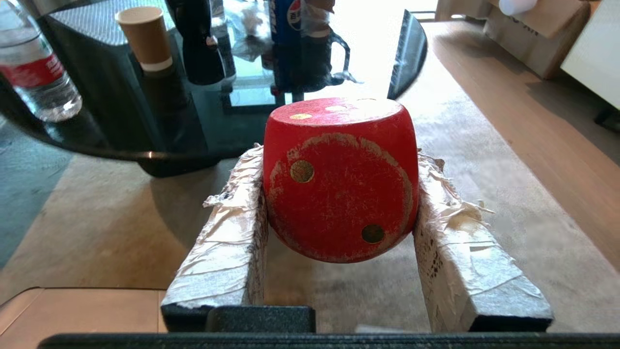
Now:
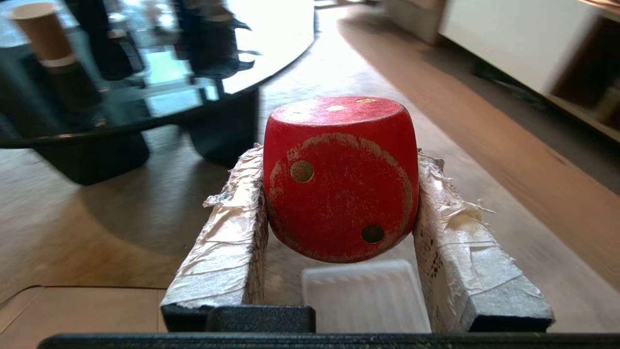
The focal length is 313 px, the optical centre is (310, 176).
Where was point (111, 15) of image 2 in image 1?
[213, 20]
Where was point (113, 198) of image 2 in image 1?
[180, 195]
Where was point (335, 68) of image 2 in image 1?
[425, 91]
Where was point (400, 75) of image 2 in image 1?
[499, 110]
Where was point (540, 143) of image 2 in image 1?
out of view
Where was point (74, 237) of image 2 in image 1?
[139, 228]
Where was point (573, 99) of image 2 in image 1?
out of view
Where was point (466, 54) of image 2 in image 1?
[586, 94]
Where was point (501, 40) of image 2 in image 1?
out of view
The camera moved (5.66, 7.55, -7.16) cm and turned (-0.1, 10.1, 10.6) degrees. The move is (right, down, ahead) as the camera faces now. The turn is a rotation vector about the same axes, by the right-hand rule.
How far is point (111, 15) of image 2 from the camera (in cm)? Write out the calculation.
In image 1: (213, 20)
Lens distortion: small
Corrected for the turn = (213, 20) rotated by (0.1, -10.1, -10.6) degrees = (118, 34)
Disparity in y = 34 - 15 = 19 px
Pixels from centre = 34 - 176 = -142 px
Depth = (focal length · move down - pixels from centre · move ahead) / disparity = (313 · 7.55 - (-142) · (-7.16)) / 19 = (2363.15 - 1016.72) / 19 = 1346.43 / 19 = 70.9 cm
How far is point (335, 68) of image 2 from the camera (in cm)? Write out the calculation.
In image 1: (425, 91)
Lens distortion: small
Corrected for the turn = (425, 91) rotated by (0.1, -10.1, -10.6) degrees = (349, 80)
Disparity in x = 349 - 335 = 14 px
Pixels from centre = 349 - 310 = 39 px
Depth = (focal length · move right - pixels from centre · move ahead) / disparity = (313 · 5.66 - 39 · (-7.16)) / 14 = (1771.58 - (-279.24)) / 14 = 2050.82 / 14 = 146.5 cm
